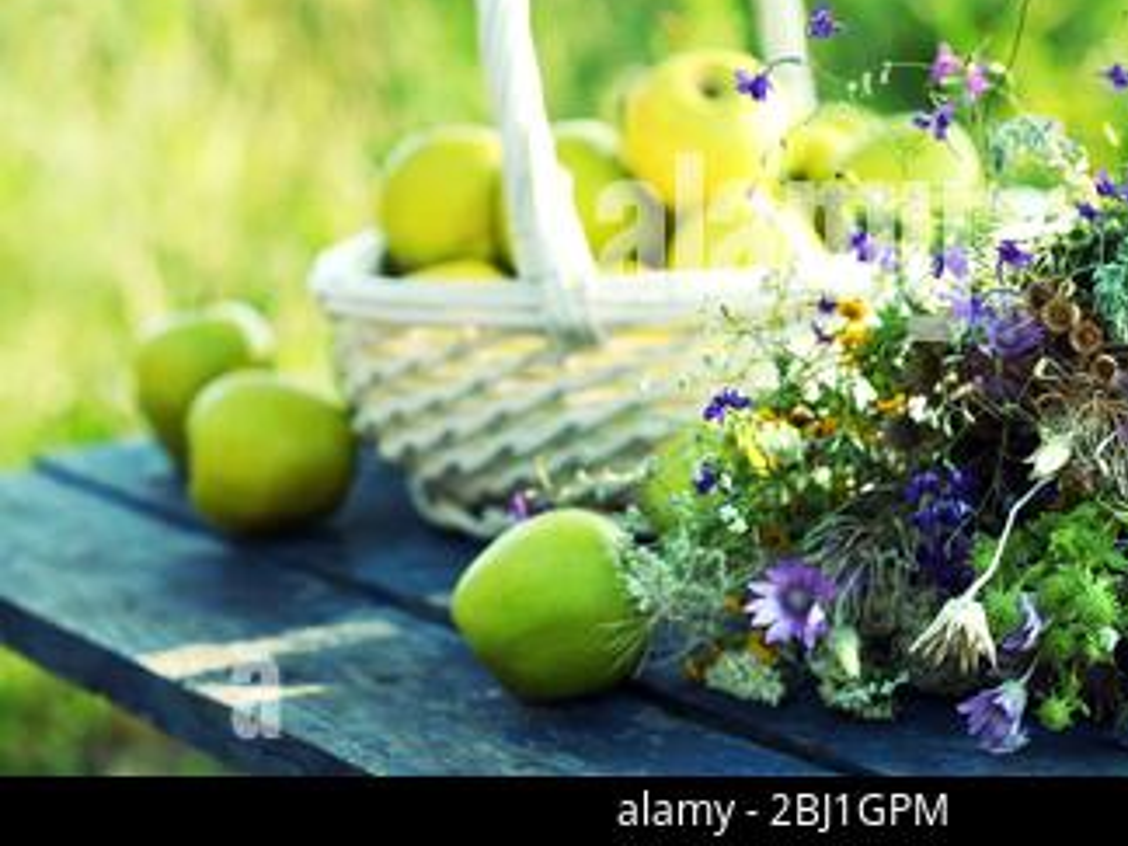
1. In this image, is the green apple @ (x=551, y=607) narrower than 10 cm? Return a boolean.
true
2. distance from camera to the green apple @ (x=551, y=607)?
128.8 cm
